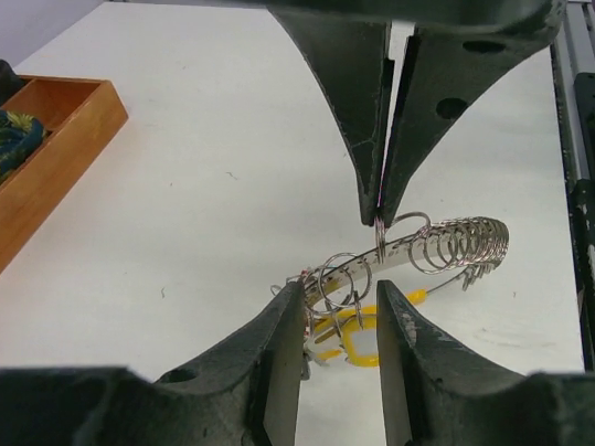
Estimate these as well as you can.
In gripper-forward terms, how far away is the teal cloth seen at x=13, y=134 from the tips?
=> 9.5 in.
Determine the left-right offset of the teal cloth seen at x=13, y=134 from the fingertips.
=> 11.9 in left.
